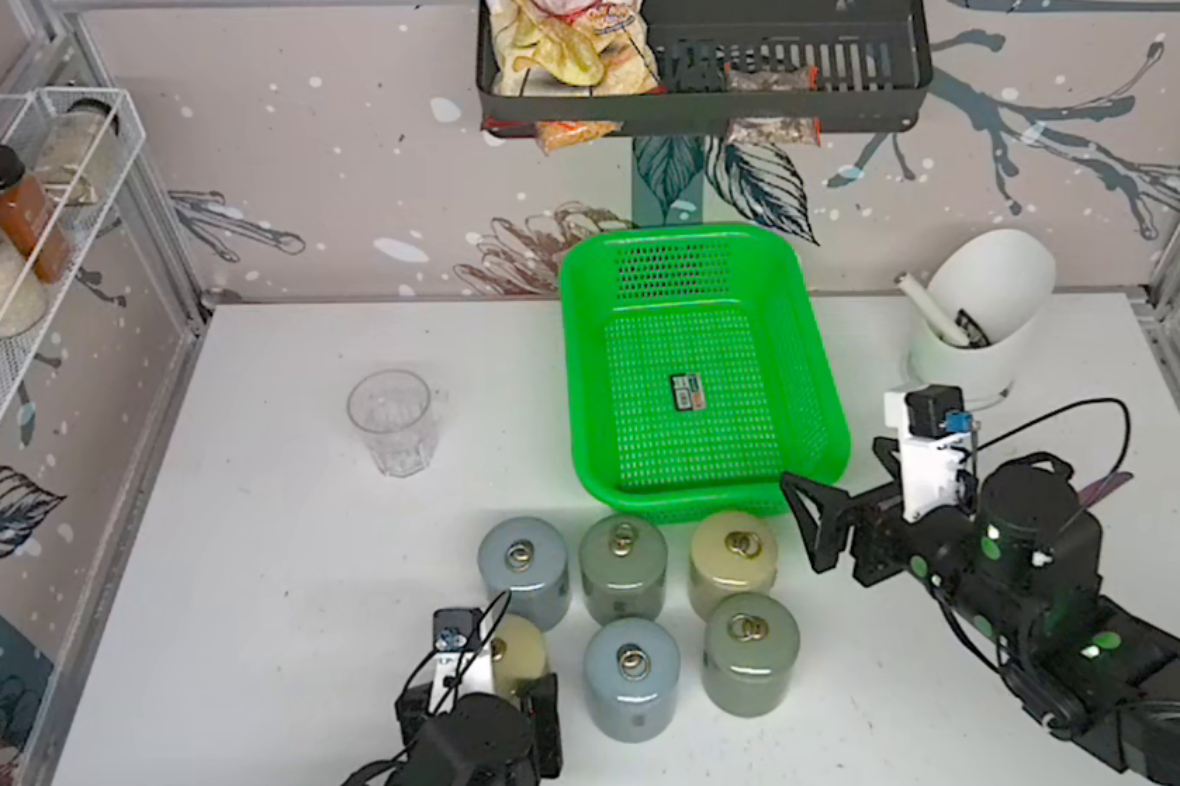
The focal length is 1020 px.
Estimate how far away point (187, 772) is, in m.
0.876
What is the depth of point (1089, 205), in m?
1.209
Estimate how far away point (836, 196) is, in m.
1.189
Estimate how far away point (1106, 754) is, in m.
0.595
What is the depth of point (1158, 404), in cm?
113.6
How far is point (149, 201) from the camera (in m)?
1.137
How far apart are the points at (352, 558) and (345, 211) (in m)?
0.411
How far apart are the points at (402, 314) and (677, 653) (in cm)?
58.7
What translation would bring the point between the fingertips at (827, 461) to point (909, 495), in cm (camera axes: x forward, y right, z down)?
-10.0, 3.7, 1.6
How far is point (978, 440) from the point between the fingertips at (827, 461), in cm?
15.6
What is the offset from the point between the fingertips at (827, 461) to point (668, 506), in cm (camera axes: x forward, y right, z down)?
12.7, -12.0, 5.1
